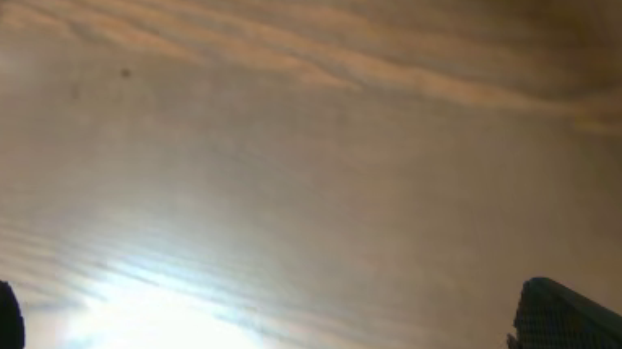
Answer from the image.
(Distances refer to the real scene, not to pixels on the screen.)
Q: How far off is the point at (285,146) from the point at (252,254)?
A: 7.5 centimeters
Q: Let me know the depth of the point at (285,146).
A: 35.6 centimeters
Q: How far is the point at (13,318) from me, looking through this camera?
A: 9.3 centimeters
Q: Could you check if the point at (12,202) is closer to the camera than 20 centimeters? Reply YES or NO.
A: NO
